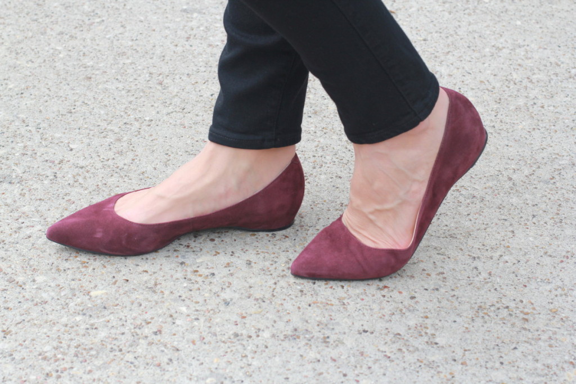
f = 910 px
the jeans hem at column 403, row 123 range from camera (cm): 80
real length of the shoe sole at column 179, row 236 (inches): 10
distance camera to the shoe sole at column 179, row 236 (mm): 927
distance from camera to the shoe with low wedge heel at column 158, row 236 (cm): 90
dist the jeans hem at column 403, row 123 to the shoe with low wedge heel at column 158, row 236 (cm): 27
